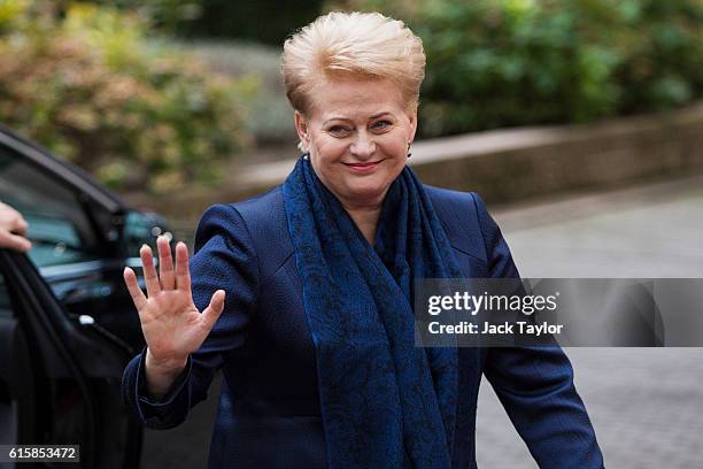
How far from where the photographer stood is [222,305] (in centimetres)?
441

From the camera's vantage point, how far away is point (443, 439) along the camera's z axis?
4.66 meters

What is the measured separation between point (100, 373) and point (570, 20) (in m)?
16.8

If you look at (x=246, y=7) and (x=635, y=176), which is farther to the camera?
(x=246, y=7)

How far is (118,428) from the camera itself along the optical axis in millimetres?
6600

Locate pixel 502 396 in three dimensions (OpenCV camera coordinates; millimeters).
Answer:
(303, 324, 5110)

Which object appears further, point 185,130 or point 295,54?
point 185,130

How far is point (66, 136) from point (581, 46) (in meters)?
8.10

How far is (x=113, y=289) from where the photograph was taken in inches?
306

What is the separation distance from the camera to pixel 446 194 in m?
5.16

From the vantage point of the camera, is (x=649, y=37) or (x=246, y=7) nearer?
(x=649, y=37)

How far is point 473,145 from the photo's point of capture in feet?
69.8

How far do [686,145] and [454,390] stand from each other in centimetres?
1979

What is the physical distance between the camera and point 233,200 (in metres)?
17.8

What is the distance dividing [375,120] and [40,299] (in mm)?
2147

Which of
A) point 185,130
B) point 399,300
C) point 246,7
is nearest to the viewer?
point 399,300

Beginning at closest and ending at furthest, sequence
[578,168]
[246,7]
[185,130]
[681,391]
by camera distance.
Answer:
1. [681,391]
2. [185,130]
3. [578,168]
4. [246,7]

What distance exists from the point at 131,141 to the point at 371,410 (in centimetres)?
1182

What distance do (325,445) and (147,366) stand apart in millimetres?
368

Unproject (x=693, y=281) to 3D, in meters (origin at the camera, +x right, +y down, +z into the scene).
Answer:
(1.34, 0.18, 10.00)

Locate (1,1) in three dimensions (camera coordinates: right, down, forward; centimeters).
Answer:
(-232, -154, 1690)

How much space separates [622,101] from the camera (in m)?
24.2

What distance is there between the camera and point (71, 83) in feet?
51.4
